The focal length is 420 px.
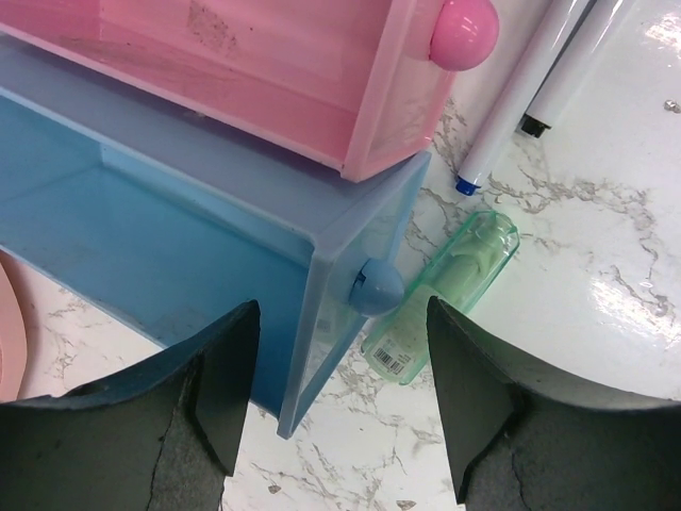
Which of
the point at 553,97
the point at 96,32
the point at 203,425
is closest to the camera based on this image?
the point at 203,425

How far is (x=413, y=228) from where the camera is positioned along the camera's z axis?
0.170 meters

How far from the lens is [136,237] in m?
0.180

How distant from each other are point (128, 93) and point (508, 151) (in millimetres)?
128

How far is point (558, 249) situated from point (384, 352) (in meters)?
0.079

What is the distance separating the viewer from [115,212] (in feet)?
0.625

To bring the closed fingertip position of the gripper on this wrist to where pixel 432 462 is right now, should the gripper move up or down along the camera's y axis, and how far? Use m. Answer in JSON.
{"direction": "down", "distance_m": 0.082}

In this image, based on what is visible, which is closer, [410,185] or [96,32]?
[410,185]

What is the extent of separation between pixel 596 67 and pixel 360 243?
97 mm

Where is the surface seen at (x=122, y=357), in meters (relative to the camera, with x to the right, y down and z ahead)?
(-0.147, 0.066, 0.273)

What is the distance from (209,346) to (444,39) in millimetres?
95

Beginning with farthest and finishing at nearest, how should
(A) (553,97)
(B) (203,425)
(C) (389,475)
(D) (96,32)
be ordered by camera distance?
(C) (389,475)
(D) (96,32)
(A) (553,97)
(B) (203,425)

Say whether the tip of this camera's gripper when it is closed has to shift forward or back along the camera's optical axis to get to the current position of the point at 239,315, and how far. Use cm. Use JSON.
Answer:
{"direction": "back", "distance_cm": 2.2}

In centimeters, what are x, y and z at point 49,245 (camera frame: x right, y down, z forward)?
(-11.9, -0.5, 16.6)

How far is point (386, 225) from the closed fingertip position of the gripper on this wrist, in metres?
0.037

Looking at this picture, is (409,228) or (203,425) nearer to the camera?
(203,425)

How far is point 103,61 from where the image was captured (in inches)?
4.89

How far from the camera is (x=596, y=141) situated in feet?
0.448

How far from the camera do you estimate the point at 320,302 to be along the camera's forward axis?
9.9cm

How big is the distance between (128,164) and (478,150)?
170mm

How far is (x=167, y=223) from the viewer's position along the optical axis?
7.54 inches

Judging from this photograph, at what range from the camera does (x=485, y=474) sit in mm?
88

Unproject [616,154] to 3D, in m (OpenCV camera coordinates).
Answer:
(0.089, -0.034, 0.136)

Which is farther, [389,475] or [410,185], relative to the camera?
[389,475]

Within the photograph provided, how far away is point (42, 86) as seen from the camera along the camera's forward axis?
123 millimetres

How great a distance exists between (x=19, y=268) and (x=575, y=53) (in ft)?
1.129

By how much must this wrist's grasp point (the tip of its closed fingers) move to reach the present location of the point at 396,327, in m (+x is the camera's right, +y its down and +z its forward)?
(0.022, 0.010, 0.023)
